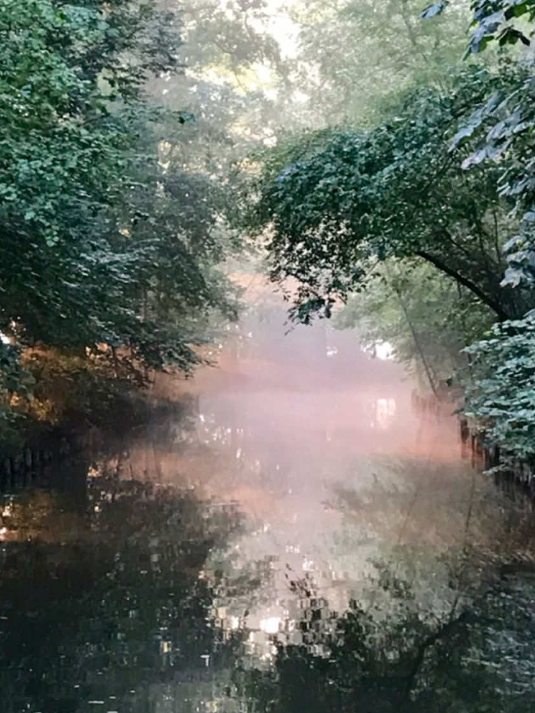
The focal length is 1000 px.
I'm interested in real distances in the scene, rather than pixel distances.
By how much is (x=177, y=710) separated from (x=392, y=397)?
139 feet

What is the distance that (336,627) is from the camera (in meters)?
9.98

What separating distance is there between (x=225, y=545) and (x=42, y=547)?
253 centimetres

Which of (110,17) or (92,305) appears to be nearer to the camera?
(92,305)

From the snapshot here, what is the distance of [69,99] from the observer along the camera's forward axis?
45.0ft

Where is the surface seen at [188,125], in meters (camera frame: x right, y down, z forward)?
(-2.52, -7.34, 31.95)

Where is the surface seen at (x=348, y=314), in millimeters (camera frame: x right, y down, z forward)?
(3054, -1608, 37923)

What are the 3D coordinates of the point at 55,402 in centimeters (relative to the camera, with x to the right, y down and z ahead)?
(-477, 103, 2249)

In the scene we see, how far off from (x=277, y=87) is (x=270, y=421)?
18164mm

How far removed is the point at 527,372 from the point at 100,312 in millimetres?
7086

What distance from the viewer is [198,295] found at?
24.9 meters

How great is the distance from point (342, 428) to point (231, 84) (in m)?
16.2

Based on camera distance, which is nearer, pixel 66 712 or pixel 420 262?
pixel 66 712

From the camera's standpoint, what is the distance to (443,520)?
1576cm

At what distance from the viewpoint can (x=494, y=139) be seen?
246 inches

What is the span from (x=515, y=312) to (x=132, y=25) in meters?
9.07

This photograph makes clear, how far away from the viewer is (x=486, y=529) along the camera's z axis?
14.8m

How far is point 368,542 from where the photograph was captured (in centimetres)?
1420

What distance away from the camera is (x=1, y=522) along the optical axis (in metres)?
15.1

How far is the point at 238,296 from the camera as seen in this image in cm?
3253

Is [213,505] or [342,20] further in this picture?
[342,20]

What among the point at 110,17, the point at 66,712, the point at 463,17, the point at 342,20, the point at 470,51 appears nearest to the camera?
the point at 470,51

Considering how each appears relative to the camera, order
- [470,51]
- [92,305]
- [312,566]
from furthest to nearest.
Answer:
[92,305] > [312,566] > [470,51]
